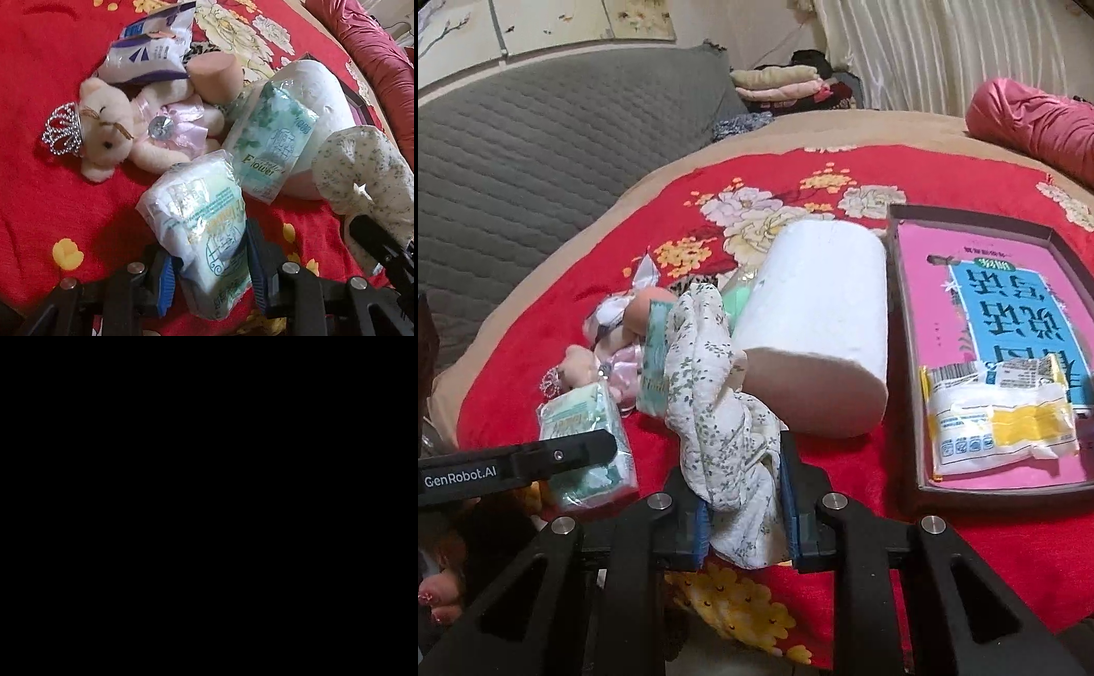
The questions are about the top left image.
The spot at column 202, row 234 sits 3.6 inches from the camera.
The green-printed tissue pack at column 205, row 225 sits 3.7 inches from the camera.
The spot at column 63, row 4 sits 6.5 inches from the camera.
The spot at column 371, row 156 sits 4.6 inches from the camera.
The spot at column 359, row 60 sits 32.1 inches from the camera.
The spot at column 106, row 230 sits 4.7 inches from the camera.
